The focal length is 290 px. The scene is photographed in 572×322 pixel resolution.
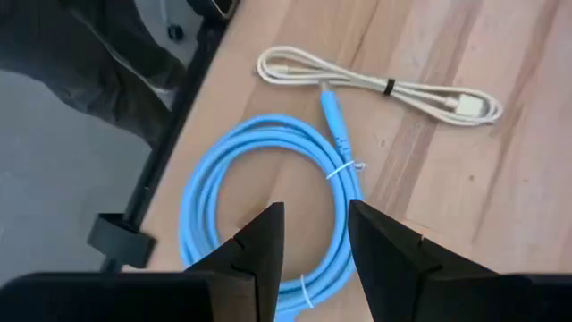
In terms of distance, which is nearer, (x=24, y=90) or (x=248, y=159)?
(x=248, y=159)

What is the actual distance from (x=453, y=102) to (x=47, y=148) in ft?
4.367

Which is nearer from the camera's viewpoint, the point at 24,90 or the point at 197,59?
the point at 197,59

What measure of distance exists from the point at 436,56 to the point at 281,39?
0.389ft

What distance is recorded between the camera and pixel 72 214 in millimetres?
1011

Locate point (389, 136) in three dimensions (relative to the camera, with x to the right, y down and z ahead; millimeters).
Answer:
(73, -19, 206)

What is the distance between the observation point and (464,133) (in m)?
0.197

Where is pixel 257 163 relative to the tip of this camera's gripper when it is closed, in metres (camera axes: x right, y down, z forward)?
(-0.033, -0.018, 0.113)

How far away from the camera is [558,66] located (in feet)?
0.630

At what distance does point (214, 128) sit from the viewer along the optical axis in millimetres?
233

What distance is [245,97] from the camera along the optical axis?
23.2 cm

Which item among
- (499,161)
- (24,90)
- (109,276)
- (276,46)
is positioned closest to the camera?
(109,276)

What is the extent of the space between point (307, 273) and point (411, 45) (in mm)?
183

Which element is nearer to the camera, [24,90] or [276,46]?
[276,46]

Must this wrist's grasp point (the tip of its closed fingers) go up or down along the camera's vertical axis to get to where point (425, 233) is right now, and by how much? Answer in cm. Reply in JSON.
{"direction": "down", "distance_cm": 2.8}

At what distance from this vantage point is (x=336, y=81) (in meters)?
0.215

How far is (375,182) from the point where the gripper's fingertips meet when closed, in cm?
10.8

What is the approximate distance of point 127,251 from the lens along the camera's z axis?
0.740 feet

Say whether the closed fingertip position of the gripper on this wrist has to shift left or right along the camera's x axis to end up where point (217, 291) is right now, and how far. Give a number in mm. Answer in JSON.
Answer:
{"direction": "left", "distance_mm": 19}

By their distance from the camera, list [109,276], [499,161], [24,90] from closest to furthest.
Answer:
[109,276] < [499,161] < [24,90]

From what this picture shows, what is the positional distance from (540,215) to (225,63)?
249 mm

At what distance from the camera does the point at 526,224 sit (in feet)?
0.598

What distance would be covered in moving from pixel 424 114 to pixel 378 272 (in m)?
0.160

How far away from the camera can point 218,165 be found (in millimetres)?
214

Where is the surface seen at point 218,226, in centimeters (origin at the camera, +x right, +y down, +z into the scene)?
(-5.3, 4.9, 22.1)

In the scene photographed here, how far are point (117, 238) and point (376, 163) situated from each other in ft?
0.686

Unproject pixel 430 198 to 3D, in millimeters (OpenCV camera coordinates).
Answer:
(97, 24, 195)
